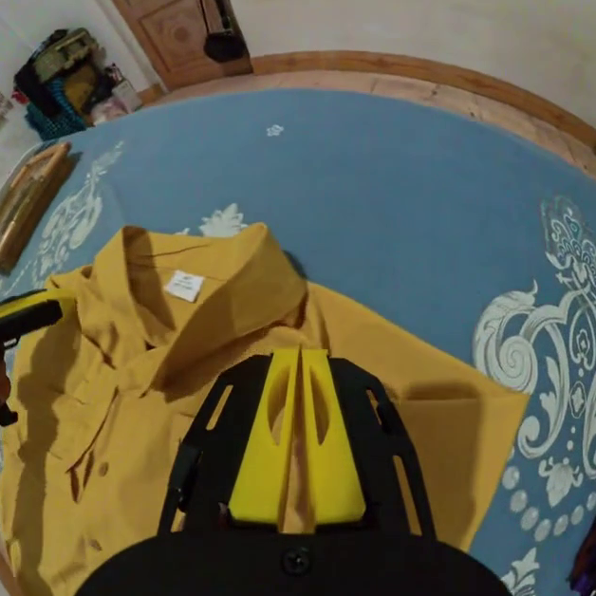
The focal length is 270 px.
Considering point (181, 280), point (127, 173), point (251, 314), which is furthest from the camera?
point (127, 173)

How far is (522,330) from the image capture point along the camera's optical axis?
231mm

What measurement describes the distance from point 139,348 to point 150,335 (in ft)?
0.096

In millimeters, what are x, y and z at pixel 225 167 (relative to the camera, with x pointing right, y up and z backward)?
(-116, 217, -411)

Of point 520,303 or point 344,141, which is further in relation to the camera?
point 344,141

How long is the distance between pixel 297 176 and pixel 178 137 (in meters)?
0.335

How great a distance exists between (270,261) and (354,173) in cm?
20.5

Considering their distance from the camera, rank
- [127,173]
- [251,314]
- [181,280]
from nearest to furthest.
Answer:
[251,314], [181,280], [127,173]

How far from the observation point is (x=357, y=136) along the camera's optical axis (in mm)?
380

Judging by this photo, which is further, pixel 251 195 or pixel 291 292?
pixel 251 195

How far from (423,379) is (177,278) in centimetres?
31.3

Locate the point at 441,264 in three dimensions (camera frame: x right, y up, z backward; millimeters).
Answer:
(160, 44, -277)

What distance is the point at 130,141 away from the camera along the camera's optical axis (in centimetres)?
56.7

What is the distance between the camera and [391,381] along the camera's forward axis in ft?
0.757

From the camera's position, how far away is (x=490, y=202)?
297 millimetres

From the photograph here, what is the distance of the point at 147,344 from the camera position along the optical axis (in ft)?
0.910

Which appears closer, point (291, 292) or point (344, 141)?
point (291, 292)

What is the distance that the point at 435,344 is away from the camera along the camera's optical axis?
24.6cm

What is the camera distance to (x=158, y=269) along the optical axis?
1.131 ft

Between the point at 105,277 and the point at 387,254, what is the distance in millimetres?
349

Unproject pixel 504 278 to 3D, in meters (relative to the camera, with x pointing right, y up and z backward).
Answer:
(0.237, 0.035, -0.257)

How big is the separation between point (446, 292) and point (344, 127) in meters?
0.311

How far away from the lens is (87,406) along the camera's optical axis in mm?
276
